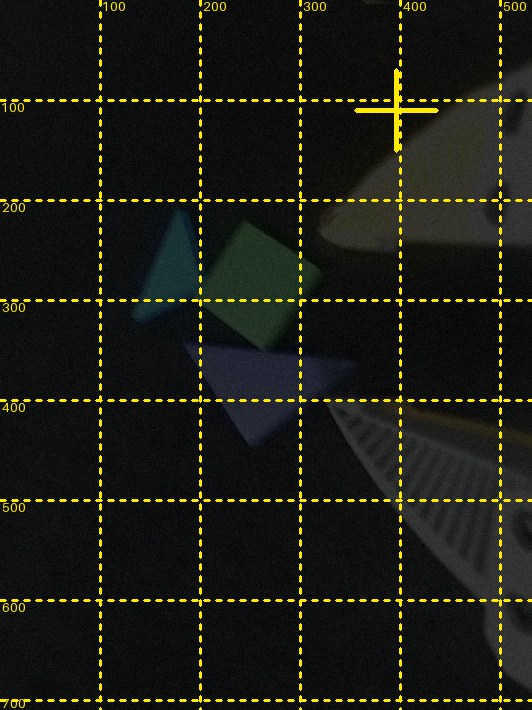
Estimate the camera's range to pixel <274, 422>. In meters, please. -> 0.174
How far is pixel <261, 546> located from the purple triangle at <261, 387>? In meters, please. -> 0.058
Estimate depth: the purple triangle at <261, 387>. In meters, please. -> 0.176
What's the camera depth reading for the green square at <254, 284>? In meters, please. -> 0.180
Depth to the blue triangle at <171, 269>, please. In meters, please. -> 0.195
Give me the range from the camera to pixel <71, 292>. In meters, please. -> 0.223
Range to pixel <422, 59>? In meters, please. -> 0.173
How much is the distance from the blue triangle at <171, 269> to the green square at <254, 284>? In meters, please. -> 0.036
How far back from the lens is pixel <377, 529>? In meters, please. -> 0.167
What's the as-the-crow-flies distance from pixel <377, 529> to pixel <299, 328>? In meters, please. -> 0.073
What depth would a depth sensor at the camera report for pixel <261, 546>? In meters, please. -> 0.182
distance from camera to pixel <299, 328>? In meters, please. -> 0.182
